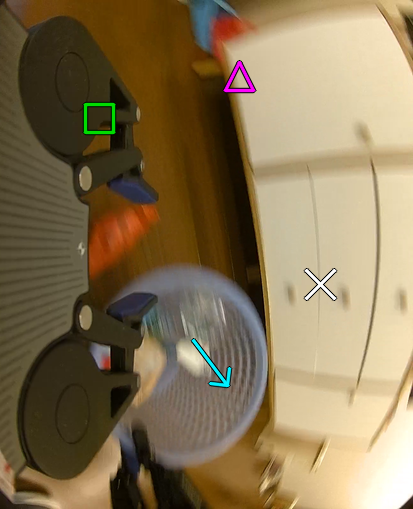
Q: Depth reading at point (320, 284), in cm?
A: 54.4 centimeters
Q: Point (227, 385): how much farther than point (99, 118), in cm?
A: 26.0 centimeters
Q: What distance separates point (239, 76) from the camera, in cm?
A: 49.0 centimeters
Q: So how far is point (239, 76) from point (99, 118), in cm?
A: 59.7 centimeters
